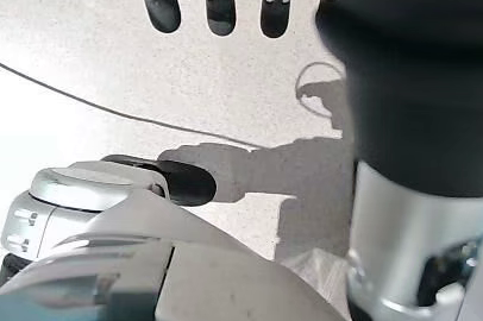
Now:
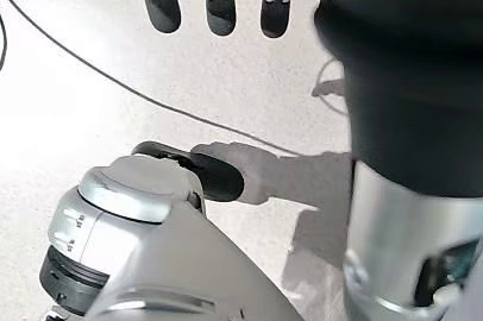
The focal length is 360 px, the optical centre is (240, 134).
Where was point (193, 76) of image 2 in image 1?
[147, 84]
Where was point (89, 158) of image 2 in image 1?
hidden
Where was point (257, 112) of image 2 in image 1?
[218, 110]
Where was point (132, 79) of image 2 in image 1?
[84, 95]
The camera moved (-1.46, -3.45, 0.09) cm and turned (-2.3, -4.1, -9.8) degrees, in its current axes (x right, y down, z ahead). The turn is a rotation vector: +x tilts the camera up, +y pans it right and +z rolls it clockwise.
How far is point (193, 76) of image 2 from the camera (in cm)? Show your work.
Match in image 1: (147, 84)
Lens distortion: small
With the camera's turn undone = (147, 84) rotated by (2.3, 4.1, 9.8) degrees = (184, 57)
Shift in y = 57 - 76 = -19 px
Pixels from centre = 57 - 134 = -77 px
Depth = (focal length * move down - pixels from centre * move ahead) / shift = (360 * (-3.45) - (-77) * 0.09) / (-19) = (-1242 - (-6.93)) / (-19) = -1235.07 / (-19) = 65.0 cm
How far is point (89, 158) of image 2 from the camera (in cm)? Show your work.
Match in image 1: hidden, so can't triangulate
Depth ~ 62.3 cm
